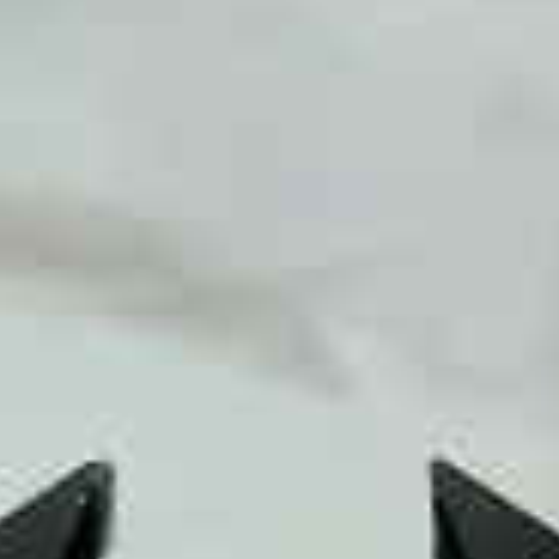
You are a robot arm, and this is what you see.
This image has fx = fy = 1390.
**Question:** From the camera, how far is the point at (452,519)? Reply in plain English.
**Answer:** It's roughly 5.9 in from the lens.

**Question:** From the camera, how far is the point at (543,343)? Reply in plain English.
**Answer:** It's roughly 9.3 in from the lens.

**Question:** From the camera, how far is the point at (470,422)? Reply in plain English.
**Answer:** It's roughly 9.7 in from the lens.

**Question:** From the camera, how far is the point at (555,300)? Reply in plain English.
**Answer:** It's roughly 9.1 in from the lens.

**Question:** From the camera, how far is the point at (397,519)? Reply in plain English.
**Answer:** It's roughly 10.2 in from the lens.

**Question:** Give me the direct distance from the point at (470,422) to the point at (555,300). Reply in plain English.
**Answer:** 1.1 in

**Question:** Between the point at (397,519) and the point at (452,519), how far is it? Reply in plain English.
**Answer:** Roughly 4.4 in in a straight line.

